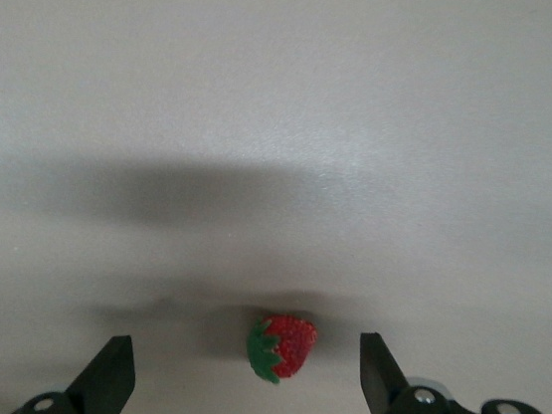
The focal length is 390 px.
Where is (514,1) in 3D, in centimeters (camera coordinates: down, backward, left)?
(-10.6, -19.7, -12.4)

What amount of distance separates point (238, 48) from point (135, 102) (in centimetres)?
5.9

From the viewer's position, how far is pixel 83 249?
20.0 cm

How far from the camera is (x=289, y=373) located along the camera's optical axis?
18.8 centimetres

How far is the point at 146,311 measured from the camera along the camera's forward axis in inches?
8.06

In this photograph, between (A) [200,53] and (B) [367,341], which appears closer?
(B) [367,341]

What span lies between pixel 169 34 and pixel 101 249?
0.12m

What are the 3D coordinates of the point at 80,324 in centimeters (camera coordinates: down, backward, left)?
(6.3, -20.4, 10.4)

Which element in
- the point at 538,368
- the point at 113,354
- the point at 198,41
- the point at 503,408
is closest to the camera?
the point at 503,408

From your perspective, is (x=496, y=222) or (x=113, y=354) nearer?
(x=113, y=354)

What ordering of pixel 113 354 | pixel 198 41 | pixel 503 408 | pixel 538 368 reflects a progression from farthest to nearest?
pixel 538 368, pixel 198 41, pixel 113 354, pixel 503 408

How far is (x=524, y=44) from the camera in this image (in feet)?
0.65

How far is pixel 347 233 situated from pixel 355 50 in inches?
3.73

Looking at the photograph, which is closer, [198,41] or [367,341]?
[367,341]

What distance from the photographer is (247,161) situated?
7.84 inches

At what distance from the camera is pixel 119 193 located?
198 mm

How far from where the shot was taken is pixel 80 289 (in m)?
0.20

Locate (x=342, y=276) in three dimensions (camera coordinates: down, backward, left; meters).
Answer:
(0.037, -0.206, -0.036)

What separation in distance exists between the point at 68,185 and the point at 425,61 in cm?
19.5

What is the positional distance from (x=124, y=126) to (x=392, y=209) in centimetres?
14.5

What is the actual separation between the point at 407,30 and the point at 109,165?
0.552 ft

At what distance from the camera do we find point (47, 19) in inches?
7.38

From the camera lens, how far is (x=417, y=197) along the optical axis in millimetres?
204
